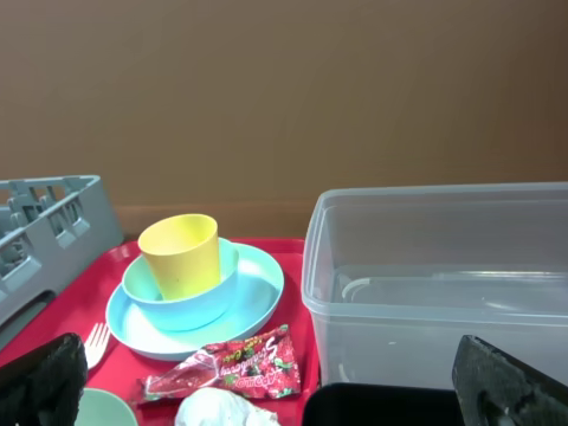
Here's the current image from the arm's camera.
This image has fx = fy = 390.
Does the point at (470, 64) lie farther from the camera than the point at (142, 323)?
A: No
B: Yes
B

Does the point at (111, 372) lie farther from the camera than the point at (347, 139)?
A: No
B: Yes
A

Does the point at (459, 324) lie farther from the camera than the point at (264, 73)?
A: Yes
B: No
B

From this vantage point, how far off is the point at (357, 64)?
A: 53.9 cm
B: 28.2 cm
A

Find the distance between the point at (347, 139) and the point at (111, 372).
A: 43.5 cm
B: 20.7 cm
C: 9.9 cm
A

Judging from the image, how far is the point at (142, 323) from the point at (357, 64)?
A: 43.2 cm
B: 24.0 cm
A

